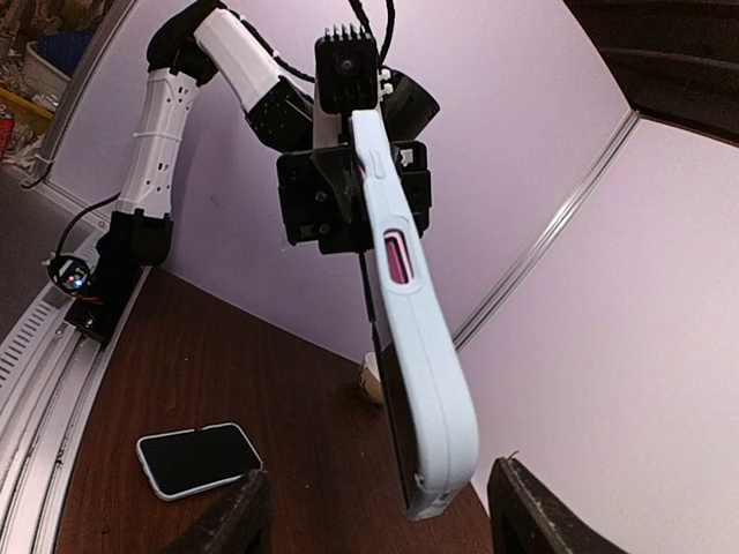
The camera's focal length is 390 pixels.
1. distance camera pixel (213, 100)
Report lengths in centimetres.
57.6 centimetres
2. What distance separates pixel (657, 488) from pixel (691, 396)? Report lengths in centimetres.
16.8 centimetres
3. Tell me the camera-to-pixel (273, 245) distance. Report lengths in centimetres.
73.1 centimetres
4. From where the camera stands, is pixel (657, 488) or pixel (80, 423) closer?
pixel (80, 423)
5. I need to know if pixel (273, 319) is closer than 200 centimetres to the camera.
yes
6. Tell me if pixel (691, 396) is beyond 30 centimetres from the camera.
yes
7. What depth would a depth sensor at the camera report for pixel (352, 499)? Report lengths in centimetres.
49.2 centimetres
